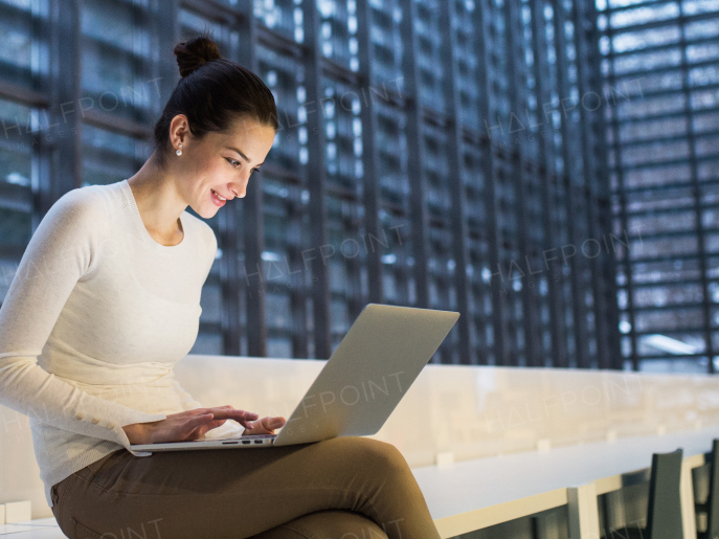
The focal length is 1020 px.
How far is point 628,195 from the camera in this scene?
1889cm

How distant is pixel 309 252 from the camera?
9.70m

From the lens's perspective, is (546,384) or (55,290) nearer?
(55,290)

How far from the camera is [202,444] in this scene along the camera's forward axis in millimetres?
1347

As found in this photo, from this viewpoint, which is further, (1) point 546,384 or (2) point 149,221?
(1) point 546,384

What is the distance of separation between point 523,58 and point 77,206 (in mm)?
14721

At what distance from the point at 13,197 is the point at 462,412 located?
157 inches

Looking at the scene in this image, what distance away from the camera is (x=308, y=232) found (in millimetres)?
9790

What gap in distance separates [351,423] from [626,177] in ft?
59.6

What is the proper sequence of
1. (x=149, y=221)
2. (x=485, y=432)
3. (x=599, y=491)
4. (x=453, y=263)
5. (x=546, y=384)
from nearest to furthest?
(x=149, y=221) → (x=599, y=491) → (x=485, y=432) → (x=546, y=384) → (x=453, y=263)

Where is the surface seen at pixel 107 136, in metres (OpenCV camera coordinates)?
(-1.89, -0.99, 7.48)

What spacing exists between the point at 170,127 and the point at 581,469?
1.91 meters

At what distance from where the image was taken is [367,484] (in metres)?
1.35

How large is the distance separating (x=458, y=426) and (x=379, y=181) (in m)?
7.18

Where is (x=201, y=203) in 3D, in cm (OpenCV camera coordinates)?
(-27, -11, 171)

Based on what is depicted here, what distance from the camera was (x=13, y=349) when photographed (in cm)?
136

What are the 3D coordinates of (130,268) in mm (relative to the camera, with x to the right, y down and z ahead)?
(-349, -1, 1536)

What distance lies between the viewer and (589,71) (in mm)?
18659

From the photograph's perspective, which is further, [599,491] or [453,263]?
[453,263]

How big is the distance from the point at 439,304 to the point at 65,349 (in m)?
11.0

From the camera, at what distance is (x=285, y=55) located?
9675 millimetres

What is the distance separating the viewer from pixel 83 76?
7370 mm

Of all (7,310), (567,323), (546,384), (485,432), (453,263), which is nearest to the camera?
(7,310)
